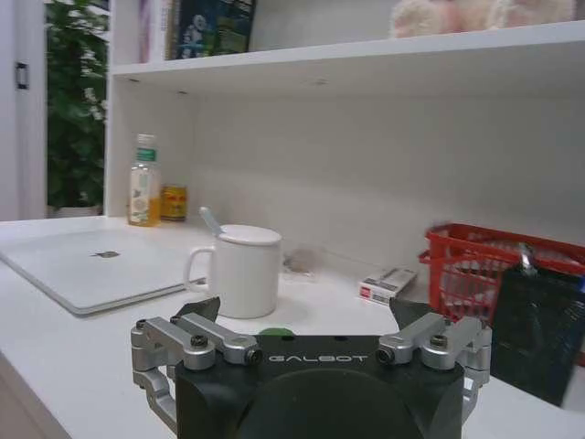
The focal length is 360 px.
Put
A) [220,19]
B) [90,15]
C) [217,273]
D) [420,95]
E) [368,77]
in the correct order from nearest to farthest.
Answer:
[217,273] → [368,77] → [420,95] → [220,19] → [90,15]

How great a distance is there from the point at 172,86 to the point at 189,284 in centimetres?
61.5

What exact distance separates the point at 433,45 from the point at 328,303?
34.3 centimetres

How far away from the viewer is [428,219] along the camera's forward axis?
643mm

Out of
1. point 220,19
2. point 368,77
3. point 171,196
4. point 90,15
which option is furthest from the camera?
point 90,15

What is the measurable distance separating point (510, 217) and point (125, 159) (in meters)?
0.814

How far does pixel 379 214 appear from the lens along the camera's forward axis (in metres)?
0.697

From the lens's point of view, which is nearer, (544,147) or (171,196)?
(544,147)

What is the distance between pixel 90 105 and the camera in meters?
2.314

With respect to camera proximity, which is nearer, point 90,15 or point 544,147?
point 544,147

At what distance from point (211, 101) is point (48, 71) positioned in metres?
1.889

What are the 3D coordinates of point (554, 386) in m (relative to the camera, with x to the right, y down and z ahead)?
(0.242, 0.149, 0.324)

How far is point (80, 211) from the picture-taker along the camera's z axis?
2387 mm

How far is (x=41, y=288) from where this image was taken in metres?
0.426

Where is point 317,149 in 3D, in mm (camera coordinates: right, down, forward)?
(63, -156, 770)

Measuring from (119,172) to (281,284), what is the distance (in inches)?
21.43

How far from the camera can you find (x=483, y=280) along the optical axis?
0.437 m

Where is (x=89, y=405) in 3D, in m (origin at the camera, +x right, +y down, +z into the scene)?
(-0.141, 0.130, 0.252)

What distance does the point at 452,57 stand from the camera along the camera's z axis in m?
0.405

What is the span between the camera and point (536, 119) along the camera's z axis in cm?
53.6

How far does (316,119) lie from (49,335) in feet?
2.005

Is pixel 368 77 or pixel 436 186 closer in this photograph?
pixel 368 77

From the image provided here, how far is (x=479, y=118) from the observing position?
0.581 m
